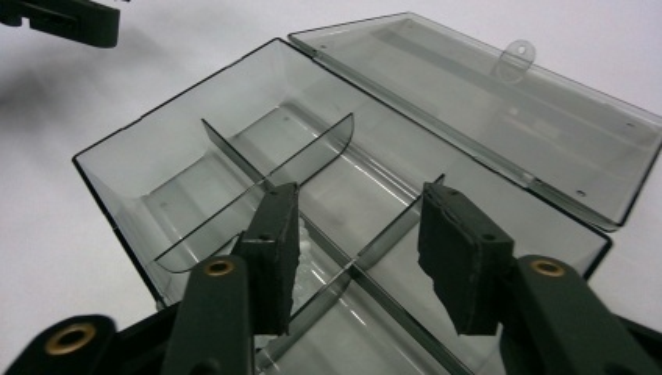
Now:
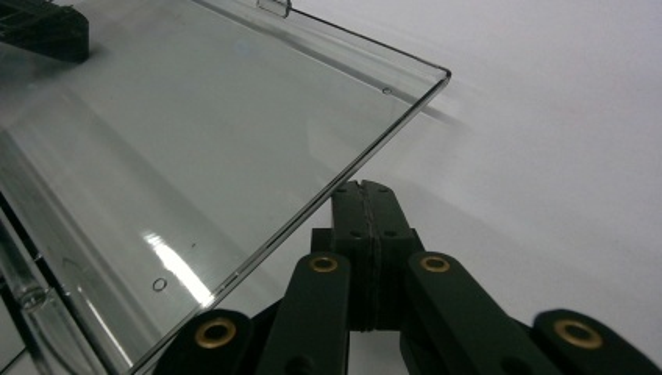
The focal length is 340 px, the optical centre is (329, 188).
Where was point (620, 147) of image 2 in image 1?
out of view
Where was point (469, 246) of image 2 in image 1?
out of view
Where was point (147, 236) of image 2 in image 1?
hidden
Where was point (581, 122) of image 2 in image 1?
out of view
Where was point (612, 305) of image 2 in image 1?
out of view
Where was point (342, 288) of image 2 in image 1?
on the gripper
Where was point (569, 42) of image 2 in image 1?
out of view
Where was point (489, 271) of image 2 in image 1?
out of view
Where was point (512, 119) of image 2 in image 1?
out of view
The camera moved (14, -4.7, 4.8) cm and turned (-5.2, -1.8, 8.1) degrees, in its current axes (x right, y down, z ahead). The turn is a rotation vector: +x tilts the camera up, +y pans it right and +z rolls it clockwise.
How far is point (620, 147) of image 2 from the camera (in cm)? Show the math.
Match in image 1: out of view, so can't triangulate
Depth by eye ≈ 10.7 cm
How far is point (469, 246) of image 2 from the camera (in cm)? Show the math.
Match in image 1: out of view, so can't triangulate
Depth by eye ≈ 10.3 cm
